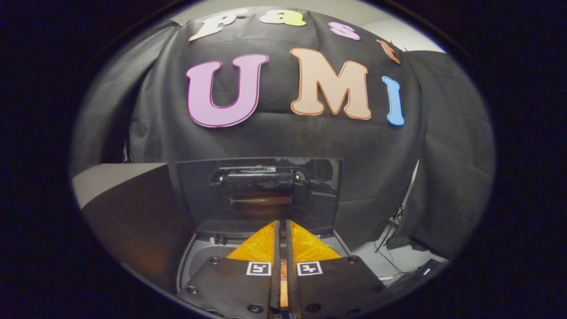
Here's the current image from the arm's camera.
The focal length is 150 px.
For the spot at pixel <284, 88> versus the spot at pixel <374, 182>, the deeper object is the spot at pixel <374, 182>.
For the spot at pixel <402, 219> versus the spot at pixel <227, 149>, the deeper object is the spot at pixel <402, 219>.
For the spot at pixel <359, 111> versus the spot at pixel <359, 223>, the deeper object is the spot at pixel <359, 223>.
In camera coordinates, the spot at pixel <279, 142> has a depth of 44 centimeters.
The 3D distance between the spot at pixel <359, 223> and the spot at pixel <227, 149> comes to 68 centimeters.
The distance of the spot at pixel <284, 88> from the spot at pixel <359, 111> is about 28 centimeters.
